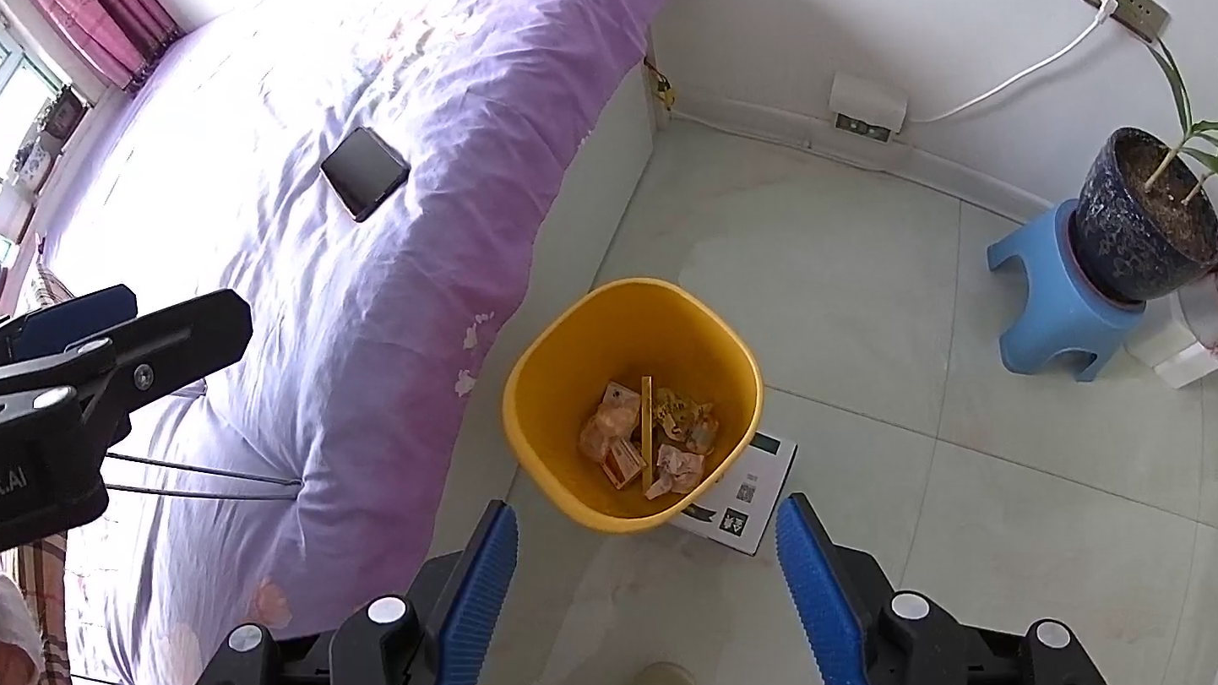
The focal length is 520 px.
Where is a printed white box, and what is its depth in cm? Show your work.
Pixel: (746, 487)
Edges: (712, 540), (758, 432)
Size in pixels = √((758 - 712)² + (540 - 432)²) = 117 px
Real size ≈ 15.2 cm
Depth = focal length × real size / size in pixels = 520 × 15.2 / 117 = 67.6 cm
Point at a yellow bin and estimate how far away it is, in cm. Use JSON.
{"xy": [560, 344], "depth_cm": 51.5}
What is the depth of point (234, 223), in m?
0.500
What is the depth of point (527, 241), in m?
0.540
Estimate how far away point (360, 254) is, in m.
0.414
